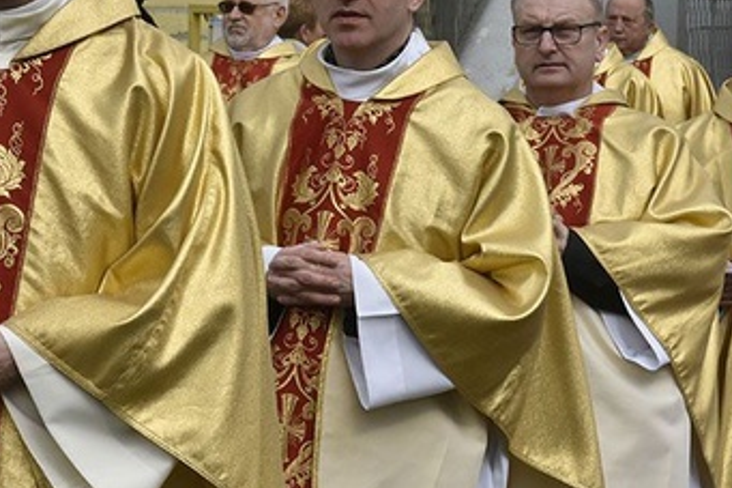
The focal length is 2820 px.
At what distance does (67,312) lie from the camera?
4.89 metres

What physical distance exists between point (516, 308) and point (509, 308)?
0.01m

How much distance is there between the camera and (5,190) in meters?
5.10

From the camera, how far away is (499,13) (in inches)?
562

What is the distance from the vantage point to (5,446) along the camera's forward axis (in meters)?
4.95

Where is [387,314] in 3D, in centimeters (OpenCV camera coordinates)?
(4, 15, 586)

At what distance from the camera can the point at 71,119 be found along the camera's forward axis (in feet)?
16.8

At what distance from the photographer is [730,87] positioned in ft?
27.6

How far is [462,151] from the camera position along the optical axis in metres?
6.15

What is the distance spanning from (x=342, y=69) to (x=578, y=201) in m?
1.01

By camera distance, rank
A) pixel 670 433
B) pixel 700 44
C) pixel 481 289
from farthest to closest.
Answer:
pixel 700 44, pixel 670 433, pixel 481 289

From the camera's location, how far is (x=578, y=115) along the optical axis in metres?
7.23

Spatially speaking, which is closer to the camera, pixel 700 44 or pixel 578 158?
pixel 578 158

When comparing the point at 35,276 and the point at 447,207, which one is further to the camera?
the point at 447,207

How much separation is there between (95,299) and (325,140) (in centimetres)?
140

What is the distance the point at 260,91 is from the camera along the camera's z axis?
6.48 metres

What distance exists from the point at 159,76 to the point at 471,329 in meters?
1.09

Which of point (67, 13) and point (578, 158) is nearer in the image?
point (67, 13)

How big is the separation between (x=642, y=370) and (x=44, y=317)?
246 centimetres

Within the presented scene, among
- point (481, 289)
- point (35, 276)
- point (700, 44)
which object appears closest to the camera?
point (35, 276)

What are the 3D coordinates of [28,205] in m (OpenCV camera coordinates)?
(-0.61, -0.07, 5.08)

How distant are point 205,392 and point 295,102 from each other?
4.96 feet

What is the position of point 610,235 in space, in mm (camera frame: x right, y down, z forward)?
(597, -21, 6874)
